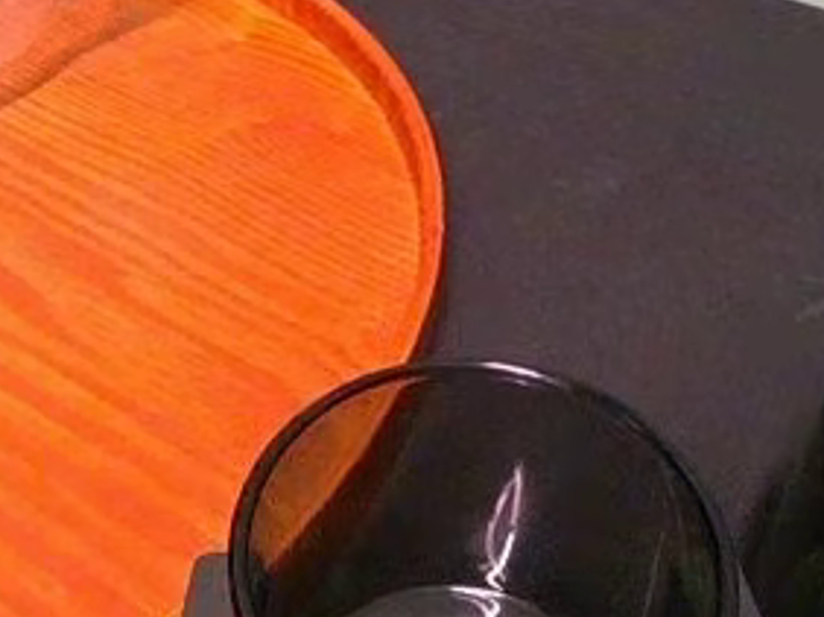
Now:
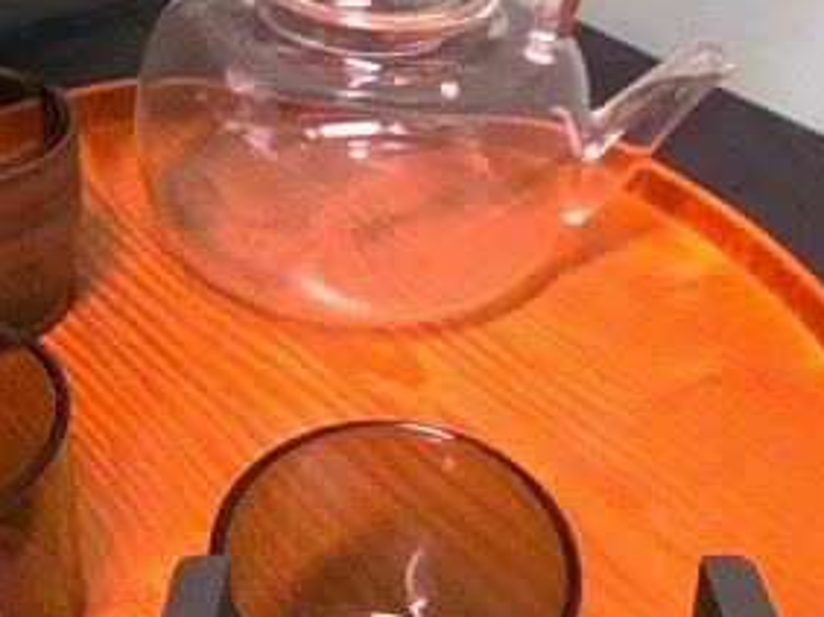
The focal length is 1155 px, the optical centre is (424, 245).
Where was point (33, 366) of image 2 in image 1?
out of view
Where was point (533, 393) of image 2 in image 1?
[20, 180]
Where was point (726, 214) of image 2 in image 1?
out of view
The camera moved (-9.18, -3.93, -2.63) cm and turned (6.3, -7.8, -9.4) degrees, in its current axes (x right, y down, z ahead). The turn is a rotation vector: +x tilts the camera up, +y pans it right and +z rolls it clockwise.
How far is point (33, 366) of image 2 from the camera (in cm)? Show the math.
Same point in image 1: out of view, so can't triangulate
Depth ≈ 23.7 cm
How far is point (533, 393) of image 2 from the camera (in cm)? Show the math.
Same point in image 1: (20, 180)
Lens distortion: small
Corrected for the turn = (20, 180) rotated by (-6.3, 7.8, 9.4) degrees = (195, 257)
Disparity in x = 195 - 533 = -338 px
Pixels from centre = 195 - 424 = -229 px
Depth = (focal length * move right - pixels from centre * move ahead) / disparity = (1155 * (-9.18) - (-229) * (-2.63)) / (-338) = (-10602.9 - 602.27) / (-338) = -11205.17 / (-338) = 33.2 cm
